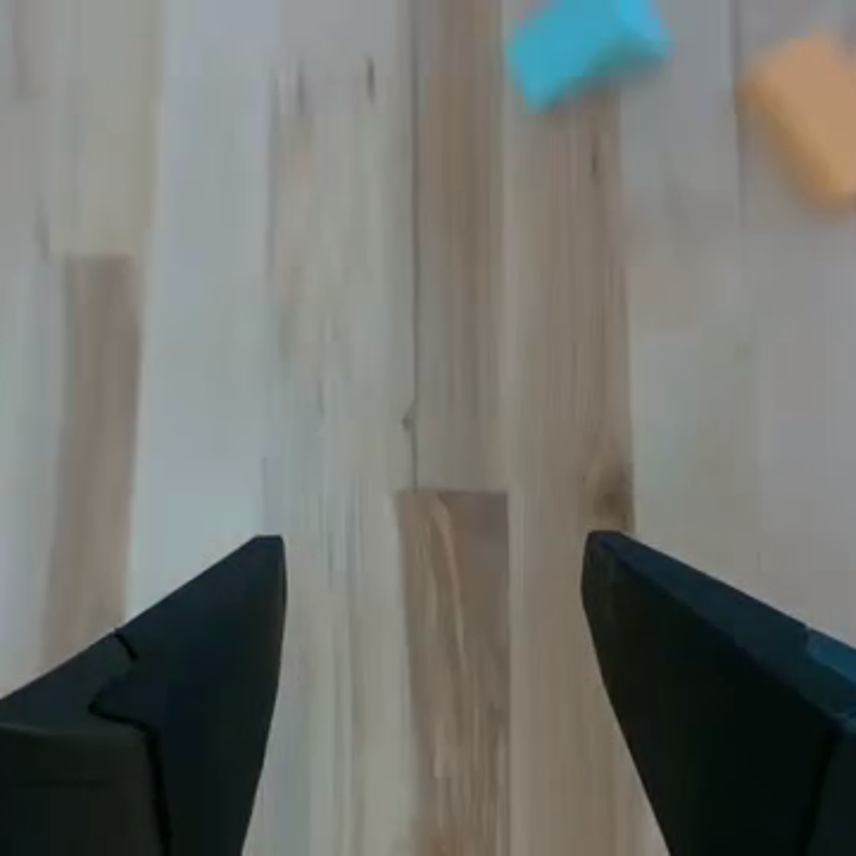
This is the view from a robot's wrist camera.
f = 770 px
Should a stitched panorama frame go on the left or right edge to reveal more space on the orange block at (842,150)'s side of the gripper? Right
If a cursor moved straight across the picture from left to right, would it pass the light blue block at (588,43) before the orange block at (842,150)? Yes
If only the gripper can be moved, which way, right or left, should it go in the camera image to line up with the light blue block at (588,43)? Right
